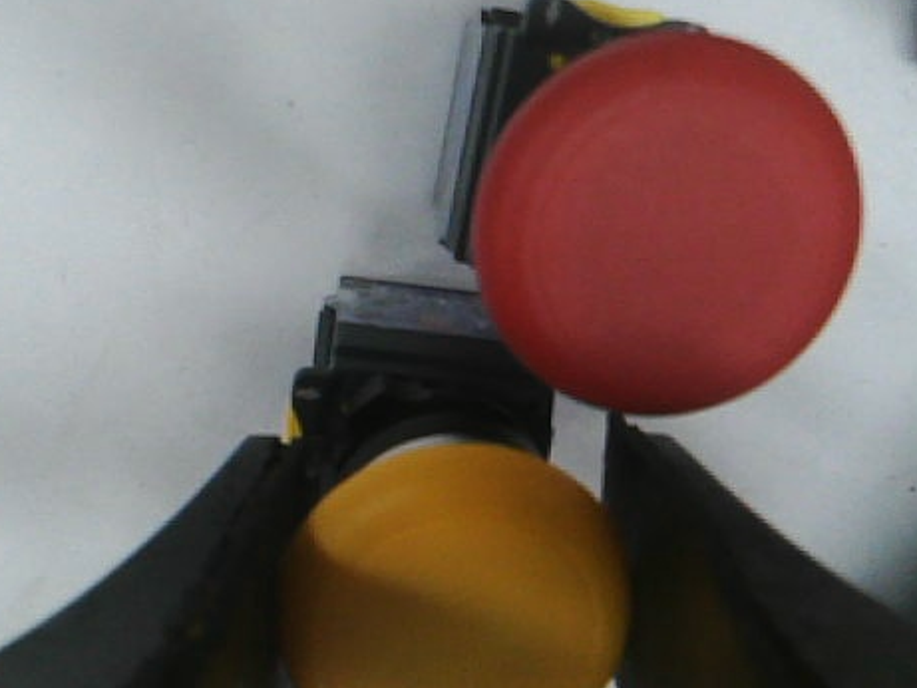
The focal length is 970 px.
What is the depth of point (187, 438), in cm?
17.5
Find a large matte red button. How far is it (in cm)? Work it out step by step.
Position in the image: (669, 213)
Opposite edges: (580, 396), (754, 48)
Apparent span = sqrt((754 - 580)^2 + (396 - 48)^2) = 389 px
Real span ≈ 3.7 cm
Depth = focal length * real span / apparent span = 970 * 3.7 / 389 = 9.2 cm
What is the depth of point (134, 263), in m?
0.17
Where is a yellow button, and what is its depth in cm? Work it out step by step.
Position in the image: (456, 599)
Opposite edges: (283, 607), (627, 607)
Apparent span = 627 - 283 = 344 px
Real span ≈ 3.8 cm
Depth = focal length * real span / apparent span = 970 * 3.8 / 344 = 10.7 cm
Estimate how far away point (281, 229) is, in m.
0.17
